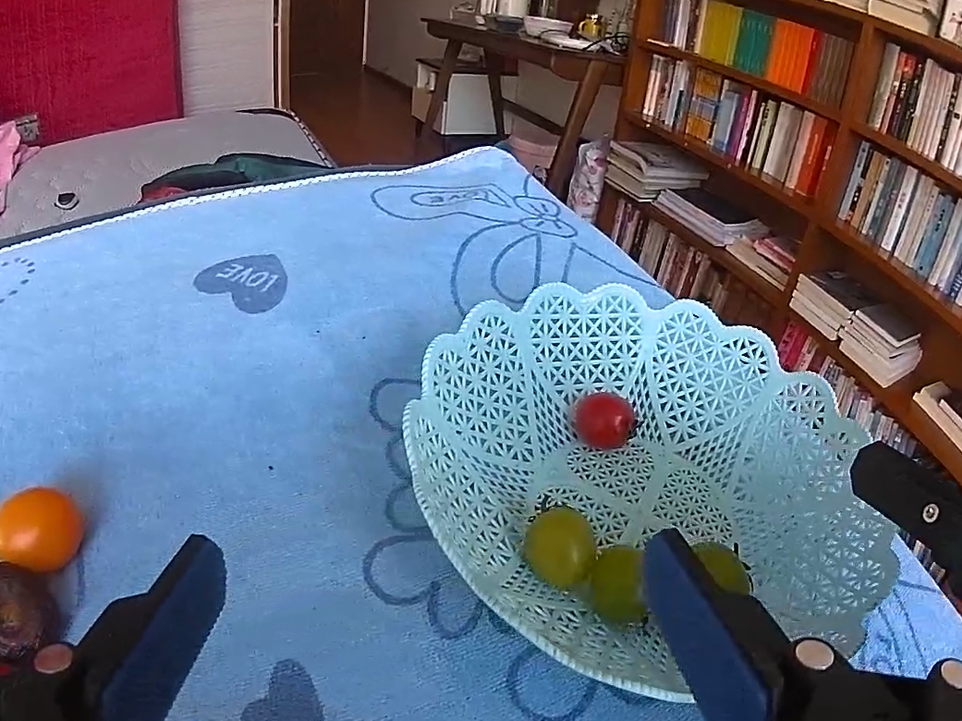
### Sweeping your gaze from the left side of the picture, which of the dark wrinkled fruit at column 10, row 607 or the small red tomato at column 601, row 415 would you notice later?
the small red tomato

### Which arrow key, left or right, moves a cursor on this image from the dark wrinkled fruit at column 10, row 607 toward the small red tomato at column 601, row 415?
right

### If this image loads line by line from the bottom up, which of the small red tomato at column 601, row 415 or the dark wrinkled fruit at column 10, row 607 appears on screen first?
the dark wrinkled fruit

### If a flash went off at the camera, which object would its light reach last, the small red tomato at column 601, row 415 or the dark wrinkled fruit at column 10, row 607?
the small red tomato

